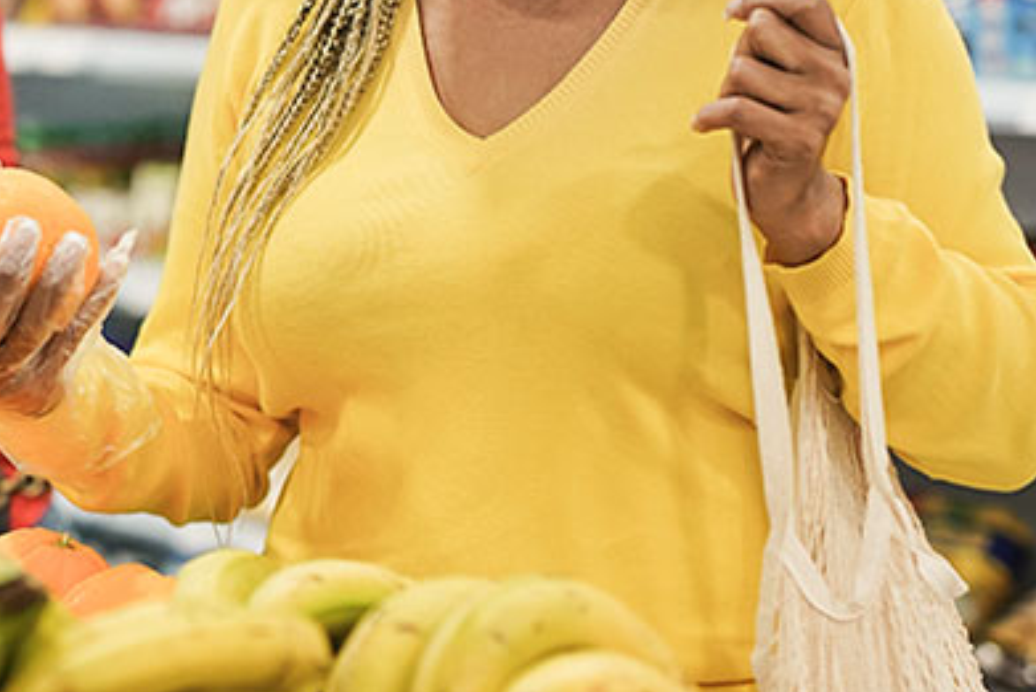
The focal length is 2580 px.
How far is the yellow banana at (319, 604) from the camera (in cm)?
120.1
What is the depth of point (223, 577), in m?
1.26
